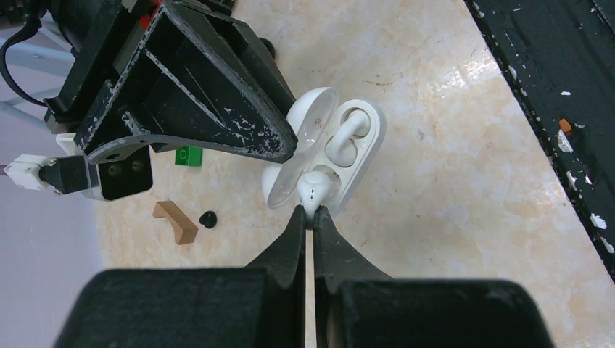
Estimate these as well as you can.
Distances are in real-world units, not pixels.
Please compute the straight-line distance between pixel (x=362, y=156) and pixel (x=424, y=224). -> Straight line: 17 cm.
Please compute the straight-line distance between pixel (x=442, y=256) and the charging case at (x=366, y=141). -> Straight line: 18 cm.
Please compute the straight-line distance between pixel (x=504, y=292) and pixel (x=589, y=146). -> Straight line: 26 cm.
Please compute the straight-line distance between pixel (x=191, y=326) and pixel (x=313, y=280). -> Straight line: 6 cm.
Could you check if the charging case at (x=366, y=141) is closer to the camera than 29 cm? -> yes
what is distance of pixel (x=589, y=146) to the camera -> 22 cm.
